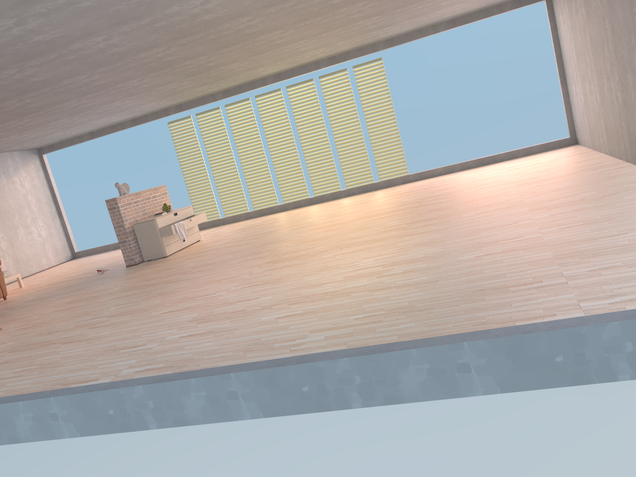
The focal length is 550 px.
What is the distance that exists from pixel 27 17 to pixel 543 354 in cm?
413

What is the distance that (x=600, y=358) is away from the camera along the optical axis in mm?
2072

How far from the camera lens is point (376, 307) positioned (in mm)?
3363

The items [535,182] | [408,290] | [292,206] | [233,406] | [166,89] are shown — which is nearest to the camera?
[233,406]

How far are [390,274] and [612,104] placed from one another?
399 cm

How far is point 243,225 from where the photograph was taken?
394 inches

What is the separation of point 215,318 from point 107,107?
6.08 metres

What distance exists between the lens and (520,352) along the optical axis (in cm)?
215

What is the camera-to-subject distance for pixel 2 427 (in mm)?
2979

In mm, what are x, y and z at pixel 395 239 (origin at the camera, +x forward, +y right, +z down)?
(5233, 741, 9)

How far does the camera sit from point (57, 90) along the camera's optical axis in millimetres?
6684

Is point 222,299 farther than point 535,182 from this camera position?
No

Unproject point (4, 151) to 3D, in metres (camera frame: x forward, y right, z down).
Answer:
(10.82, -6.17, -1.70)

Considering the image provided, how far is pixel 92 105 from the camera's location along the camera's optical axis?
27.4ft

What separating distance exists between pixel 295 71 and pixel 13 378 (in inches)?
293

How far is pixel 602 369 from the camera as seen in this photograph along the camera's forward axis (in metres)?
2.08

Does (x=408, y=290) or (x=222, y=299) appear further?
(x=222, y=299)

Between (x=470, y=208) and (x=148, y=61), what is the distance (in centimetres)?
404

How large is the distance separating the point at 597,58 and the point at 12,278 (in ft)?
30.3

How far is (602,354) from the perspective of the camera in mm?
2066

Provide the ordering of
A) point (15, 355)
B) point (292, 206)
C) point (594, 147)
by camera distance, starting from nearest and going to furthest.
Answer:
point (15, 355), point (594, 147), point (292, 206)

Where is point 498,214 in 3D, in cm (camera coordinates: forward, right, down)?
(514, 168, -22)

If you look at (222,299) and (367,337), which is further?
(222,299)
